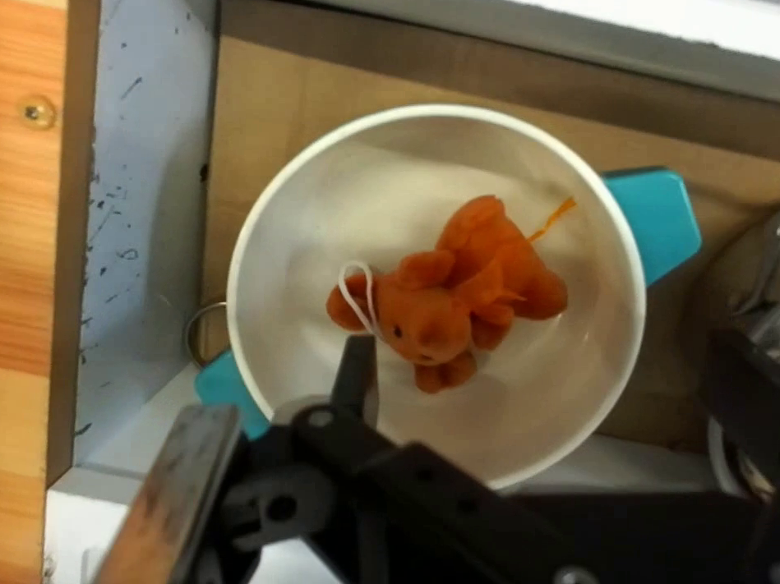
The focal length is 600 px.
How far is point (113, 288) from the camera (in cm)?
18.3
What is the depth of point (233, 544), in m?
0.100
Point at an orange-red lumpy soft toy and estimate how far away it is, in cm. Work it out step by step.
Pixel: (477, 282)
Endpoints: (392, 347), (531, 244)
Size in the image = sqrt((531 - 392)^2 + (347 - 244)^2) = 173 px
True size ≈ 5.8 cm
Distance from the camera = focal length * true size / size in the image = 600 * 5.8 / 173 = 20.1 cm
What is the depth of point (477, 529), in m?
0.078
